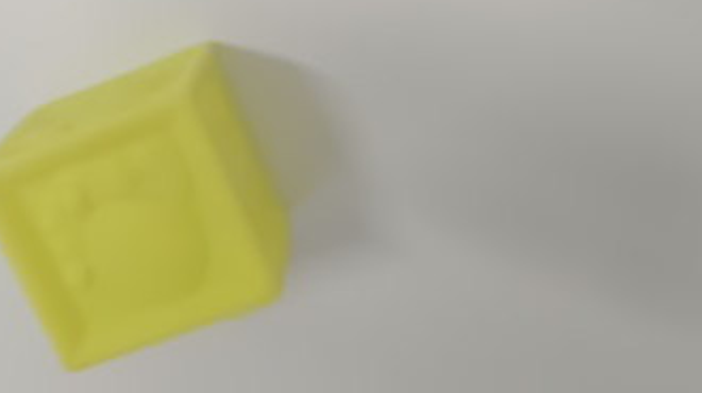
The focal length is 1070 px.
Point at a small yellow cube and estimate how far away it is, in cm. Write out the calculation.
Position in the image: (128, 200)
Opposite edges: (13, 265), (259, 160)
Apparent span = sqrt((259 - 13)^2 + (265 - 160)^2) = 267 px
Real span: about 6.5 cm
Distance = focal length * real span / apparent span = 1070 * 6.5 / 267 = 26.0 cm
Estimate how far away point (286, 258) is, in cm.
26.7
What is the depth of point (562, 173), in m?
0.289
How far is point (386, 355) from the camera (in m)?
0.304
